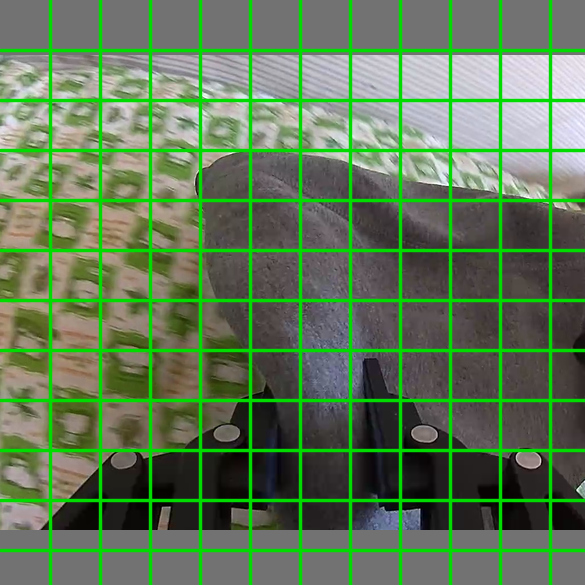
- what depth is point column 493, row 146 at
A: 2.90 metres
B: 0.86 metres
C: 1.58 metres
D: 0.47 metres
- D
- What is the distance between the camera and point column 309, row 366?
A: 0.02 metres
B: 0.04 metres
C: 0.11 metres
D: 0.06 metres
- C
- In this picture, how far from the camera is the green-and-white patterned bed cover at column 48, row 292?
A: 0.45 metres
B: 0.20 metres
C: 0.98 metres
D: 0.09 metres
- B
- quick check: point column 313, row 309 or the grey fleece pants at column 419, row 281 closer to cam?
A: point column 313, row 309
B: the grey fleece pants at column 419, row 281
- A
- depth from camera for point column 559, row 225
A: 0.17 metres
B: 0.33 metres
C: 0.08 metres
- A
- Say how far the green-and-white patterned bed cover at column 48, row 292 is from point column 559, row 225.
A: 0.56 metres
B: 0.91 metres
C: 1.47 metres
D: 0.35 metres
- D
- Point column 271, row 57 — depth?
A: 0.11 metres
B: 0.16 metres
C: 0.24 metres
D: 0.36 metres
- D
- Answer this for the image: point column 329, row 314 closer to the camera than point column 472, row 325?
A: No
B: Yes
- B
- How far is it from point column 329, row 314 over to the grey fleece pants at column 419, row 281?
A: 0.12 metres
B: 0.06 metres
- B
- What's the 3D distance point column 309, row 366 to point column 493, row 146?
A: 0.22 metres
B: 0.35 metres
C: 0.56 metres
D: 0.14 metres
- C
